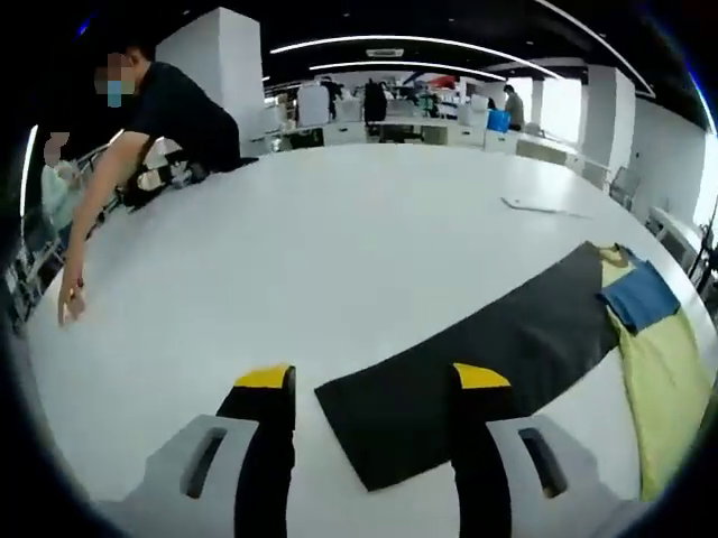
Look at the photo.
camera range to the white table at (336, 247) - 30.4 cm
the sleeve at (481, 359) or the thin flat strip at (536, 209) in front - The sleeve
the spot at pixel (496, 148) minus the spot at pixel (218, 188) depth - 139.3 cm
real distance the thin flat strip at (536, 209) to the white table at (336, 247) - 41.8 cm
measured depth of the spot at pixel (539, 253) - 28.2 cm
the spot at pixel (190, 319) depth estimate - 20.7 cm
the spot at pixel (321, 68) distance to camera - 480.3 cm
the spot at pixel (214, 304) distance to camera - 22.6 cm
